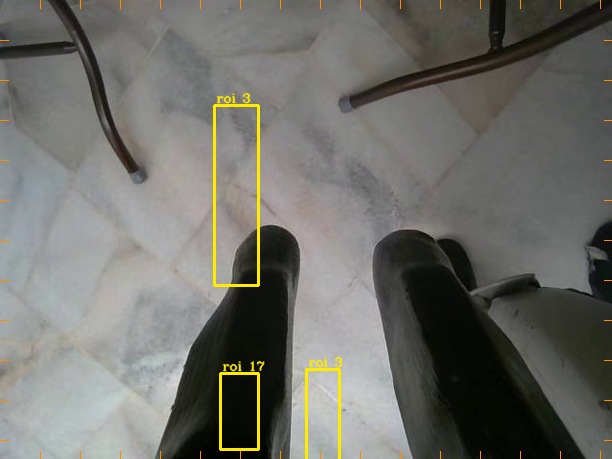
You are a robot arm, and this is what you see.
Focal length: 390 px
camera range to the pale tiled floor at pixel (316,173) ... 633mm
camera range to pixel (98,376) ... 725mm
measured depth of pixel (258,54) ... 641mm
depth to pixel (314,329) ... 644mm
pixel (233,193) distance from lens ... 658mm
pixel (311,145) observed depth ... 632mm
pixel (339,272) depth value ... 632mm
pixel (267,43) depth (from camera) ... 638mm
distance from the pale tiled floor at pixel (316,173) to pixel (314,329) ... 256mm
